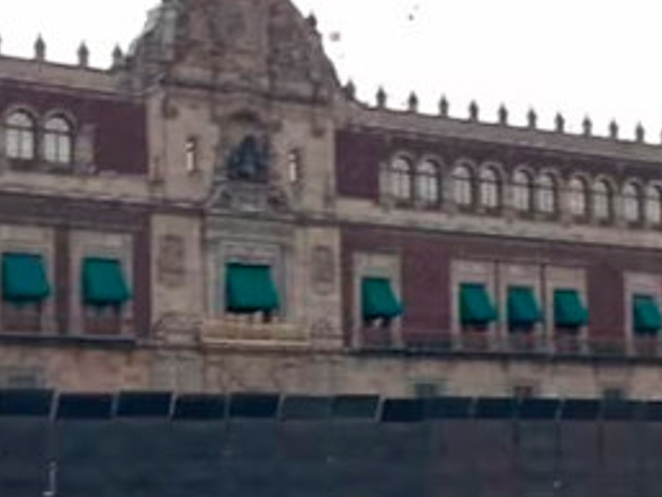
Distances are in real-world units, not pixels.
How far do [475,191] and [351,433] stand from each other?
21344 mm

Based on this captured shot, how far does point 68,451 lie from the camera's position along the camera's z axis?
33.3 m

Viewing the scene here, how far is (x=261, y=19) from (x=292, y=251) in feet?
20.4

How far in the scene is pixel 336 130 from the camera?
54114 mm

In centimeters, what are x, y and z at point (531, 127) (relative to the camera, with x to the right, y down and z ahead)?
(586, -353, 5849)

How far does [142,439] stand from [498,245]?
80.0 feet

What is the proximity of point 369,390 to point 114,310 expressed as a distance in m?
7.49

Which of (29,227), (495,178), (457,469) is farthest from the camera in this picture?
(495,178)

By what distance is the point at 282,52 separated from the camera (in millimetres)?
53267

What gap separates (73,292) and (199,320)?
3.41 meters

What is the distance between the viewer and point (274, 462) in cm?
3548

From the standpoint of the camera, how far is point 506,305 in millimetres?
56744

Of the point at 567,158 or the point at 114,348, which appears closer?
the point at 114,348

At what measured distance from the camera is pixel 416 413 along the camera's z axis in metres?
38.0

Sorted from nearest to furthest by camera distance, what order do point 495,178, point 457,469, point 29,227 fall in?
point 457,469, point 29,227, point 495,178

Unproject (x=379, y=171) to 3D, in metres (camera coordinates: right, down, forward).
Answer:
(1.34, -2.11, 54.84)

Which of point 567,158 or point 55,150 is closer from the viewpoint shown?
point 55,150

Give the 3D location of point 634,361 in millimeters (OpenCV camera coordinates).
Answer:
(8967, 3339, 59433)

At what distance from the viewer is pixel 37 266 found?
159 feet

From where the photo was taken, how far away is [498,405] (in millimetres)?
39341

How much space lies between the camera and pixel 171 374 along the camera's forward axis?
1962 inches

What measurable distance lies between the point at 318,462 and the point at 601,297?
2472cm

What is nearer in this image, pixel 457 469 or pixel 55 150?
pixel 457 469
